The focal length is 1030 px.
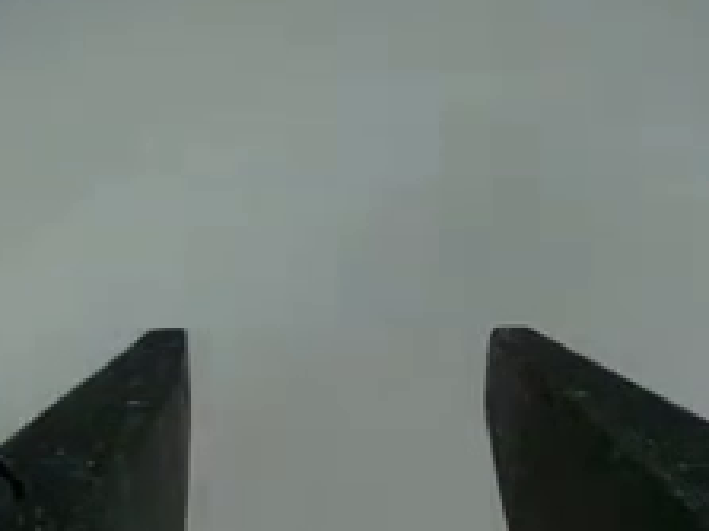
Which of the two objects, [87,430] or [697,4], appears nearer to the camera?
[87,430]

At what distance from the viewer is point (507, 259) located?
0.158 meters

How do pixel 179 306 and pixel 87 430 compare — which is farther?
pixel 179 306

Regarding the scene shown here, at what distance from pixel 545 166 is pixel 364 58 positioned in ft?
0.105

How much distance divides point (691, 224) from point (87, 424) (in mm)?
110

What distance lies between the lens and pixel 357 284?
0.508 ft

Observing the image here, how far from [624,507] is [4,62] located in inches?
4.59

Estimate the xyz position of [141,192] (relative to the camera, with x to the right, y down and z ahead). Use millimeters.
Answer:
(-32, -11, 154)

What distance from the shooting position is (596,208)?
16.0 cm

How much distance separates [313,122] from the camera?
156mm

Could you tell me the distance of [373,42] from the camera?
159mm

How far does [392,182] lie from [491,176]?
0.015 m

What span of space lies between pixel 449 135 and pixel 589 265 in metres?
0.029

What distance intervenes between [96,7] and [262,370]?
2.44 inches

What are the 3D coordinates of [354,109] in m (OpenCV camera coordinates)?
(0.000, -0.024, 0.157)

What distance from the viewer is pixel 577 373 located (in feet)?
0.315

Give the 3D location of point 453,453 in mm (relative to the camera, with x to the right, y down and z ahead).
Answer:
(14, 27, 156)

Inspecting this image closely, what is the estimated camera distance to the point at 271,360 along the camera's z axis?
15.3 cm

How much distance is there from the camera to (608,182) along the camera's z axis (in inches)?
6.29

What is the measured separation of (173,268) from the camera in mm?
152
